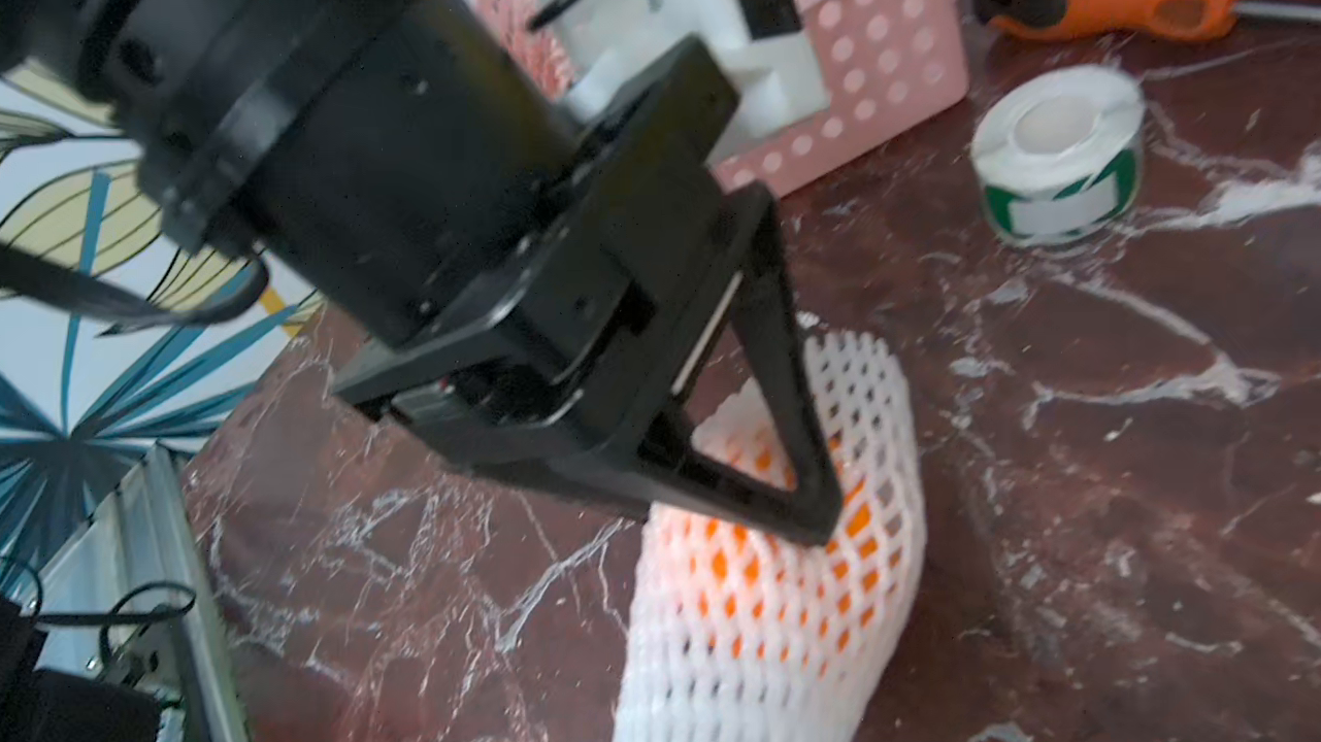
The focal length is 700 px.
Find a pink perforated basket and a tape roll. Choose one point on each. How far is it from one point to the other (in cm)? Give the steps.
Pink perforated basket: pixel (879, 9), depth ≈ 26.6 cm
Tape roll: pixel (1057, 147), depth ≈ 24.3 cm
Gap in the image plane ≈ 8.2 cm
Depth gap = 26.6 − 24.3 = 2.3 cm
Straight-line distance = √(gap in the image plane² + depth gap²) = √(8.2² + 2.3²) = 8.5 cm
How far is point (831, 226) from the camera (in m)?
0.314
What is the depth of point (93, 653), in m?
0.425
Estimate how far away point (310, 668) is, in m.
0.349
